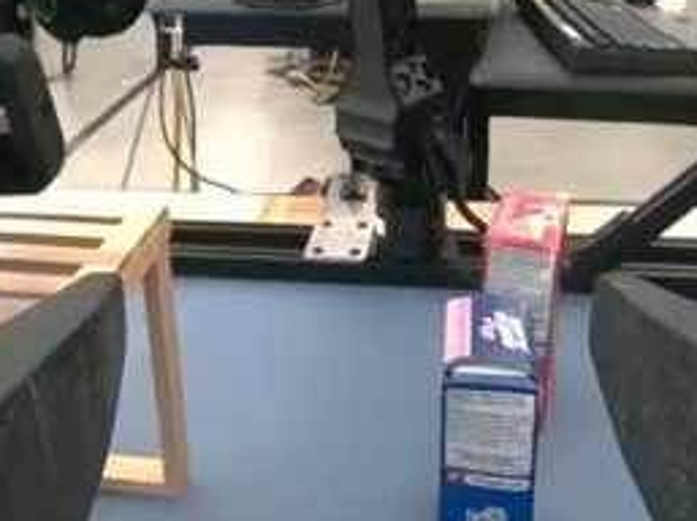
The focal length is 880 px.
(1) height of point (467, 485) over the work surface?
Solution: About 68 mm.
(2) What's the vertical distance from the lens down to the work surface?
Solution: About 350 mm.
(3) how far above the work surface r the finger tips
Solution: About 291 mm.
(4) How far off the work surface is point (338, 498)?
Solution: About 0 mm.
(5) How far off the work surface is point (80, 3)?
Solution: About 264 mm.
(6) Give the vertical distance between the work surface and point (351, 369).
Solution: About 0 mm.
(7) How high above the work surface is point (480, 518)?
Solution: About 50 mm.
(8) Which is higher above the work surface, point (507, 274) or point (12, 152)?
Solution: Point (12, 152).
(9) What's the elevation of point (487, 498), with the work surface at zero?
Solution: About 62 mm.
